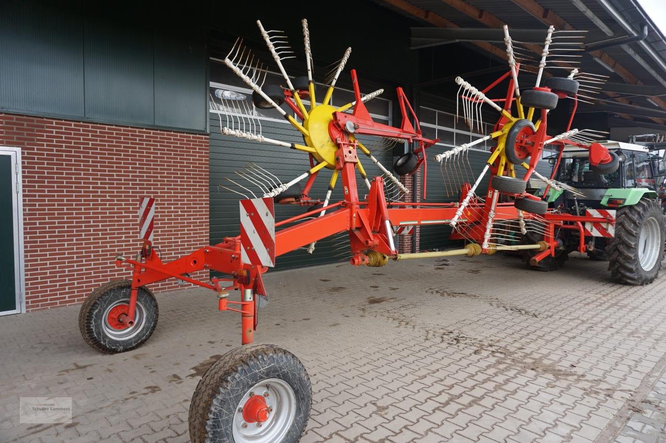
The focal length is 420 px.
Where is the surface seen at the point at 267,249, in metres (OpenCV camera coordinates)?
(-0.45, 0.19, 2.87)

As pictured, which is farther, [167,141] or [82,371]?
[167,141]

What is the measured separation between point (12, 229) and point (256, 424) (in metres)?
4.45

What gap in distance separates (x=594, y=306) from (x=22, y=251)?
7582mm

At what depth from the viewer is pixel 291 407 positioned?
2.58 meters

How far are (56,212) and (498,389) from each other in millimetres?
5481

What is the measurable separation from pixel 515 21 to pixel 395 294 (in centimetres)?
584

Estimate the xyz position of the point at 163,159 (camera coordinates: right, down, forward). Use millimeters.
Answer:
(-2542, -937, 6309)

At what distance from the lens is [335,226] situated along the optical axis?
4281 millimetres

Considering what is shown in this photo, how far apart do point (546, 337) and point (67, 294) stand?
5.92 m

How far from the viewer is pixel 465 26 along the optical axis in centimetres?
866

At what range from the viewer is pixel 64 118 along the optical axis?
5.42m

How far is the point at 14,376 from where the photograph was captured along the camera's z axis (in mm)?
3492

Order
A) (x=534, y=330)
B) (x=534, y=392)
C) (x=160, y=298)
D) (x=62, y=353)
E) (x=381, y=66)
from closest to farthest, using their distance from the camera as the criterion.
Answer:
(x=534, y=392) < (x=62, y=353) < (x=534, y=330) < (x=160, y=298) < (x=381, y=66)

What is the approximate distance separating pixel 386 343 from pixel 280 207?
14.2ft

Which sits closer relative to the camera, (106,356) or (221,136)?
(106,356)

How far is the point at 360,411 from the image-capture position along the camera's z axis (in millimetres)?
3010

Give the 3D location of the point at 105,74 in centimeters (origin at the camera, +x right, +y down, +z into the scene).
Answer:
(-311, -202, 576)

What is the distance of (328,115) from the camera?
479cm

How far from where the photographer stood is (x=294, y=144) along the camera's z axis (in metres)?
4.62

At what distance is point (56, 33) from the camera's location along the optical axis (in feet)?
17.5

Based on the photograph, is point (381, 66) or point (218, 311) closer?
point (218, 311)

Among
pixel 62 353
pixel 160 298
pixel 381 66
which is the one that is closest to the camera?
pixel 62 353
